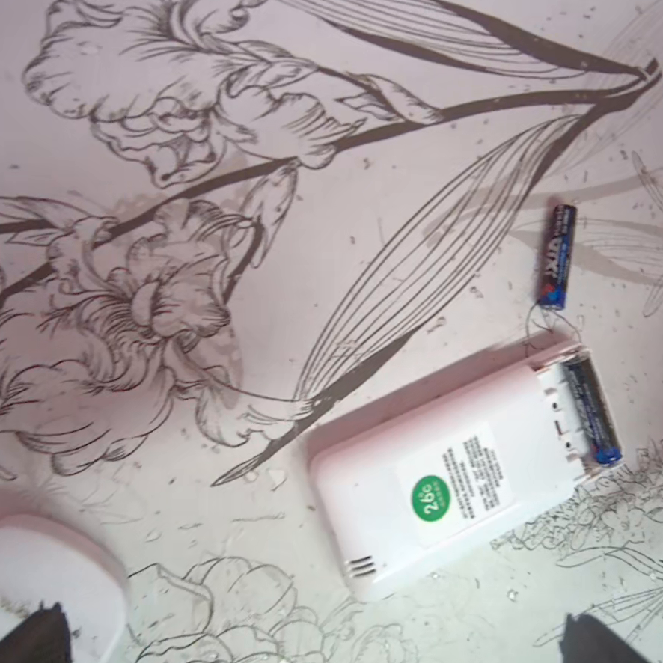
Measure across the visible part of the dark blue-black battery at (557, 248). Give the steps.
Actual size ≈ 4.3 cm
Edges: (550, 308), (564, 204)
Size in pixels = √((564 − 550)² + (308 − 204)²) = 105 px
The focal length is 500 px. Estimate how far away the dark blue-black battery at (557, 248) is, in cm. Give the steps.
Depth = focal length × actual size ÷ size in pixels = 500 × 4.3 ÷ 105 = 20.5 cm
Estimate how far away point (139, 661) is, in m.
0.18
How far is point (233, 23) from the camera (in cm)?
19.8
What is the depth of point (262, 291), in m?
0.20
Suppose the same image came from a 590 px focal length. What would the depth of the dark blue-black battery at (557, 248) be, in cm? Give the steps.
Depth = focal length × actual size ÷ size in pixels = 590 × 4.3 ÷ 105 = 24.2 cm
